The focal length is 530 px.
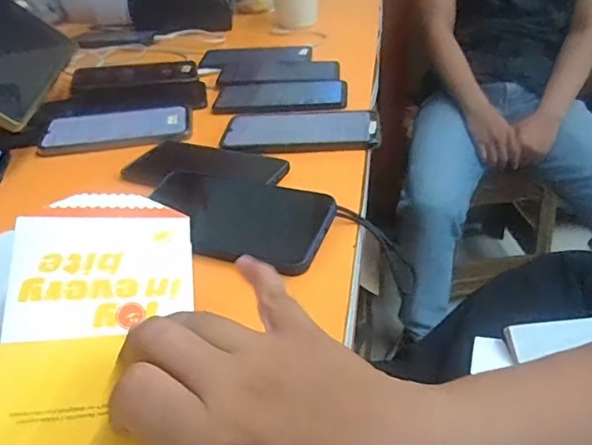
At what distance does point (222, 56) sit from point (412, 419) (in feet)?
2.324

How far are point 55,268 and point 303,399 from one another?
19.7cm

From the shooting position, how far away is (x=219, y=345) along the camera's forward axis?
22.6cm

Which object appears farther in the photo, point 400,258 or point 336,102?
point 400,258

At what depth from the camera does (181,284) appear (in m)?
0.342

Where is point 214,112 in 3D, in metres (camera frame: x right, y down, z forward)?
(-0.100, -0.135, 0.652)

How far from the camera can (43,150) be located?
1.939 ft

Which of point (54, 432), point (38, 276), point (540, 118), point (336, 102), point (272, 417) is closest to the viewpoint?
point (272, 417)

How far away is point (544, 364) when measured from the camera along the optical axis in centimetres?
27.8

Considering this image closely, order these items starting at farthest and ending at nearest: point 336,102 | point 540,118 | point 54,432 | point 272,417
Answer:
point 540,118
point 336,102
point 54,432
point 272,417

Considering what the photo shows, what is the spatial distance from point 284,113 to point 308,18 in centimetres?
42.0

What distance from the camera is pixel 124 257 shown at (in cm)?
34.0

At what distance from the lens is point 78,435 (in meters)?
0.223

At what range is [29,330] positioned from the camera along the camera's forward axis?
0.304m

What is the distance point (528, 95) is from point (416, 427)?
3.842 ft

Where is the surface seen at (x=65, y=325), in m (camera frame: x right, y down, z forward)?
(-0.135, 0.061, 0.311)

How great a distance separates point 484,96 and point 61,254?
1110 mm

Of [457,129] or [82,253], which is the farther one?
[457,129]

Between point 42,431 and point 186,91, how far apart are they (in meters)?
0.561

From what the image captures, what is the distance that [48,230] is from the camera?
336 millimetres

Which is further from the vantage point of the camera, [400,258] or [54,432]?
[400,258]

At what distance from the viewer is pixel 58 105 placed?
703 mm

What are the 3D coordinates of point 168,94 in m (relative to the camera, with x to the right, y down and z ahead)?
(-0.170, -0.170, 0.708)
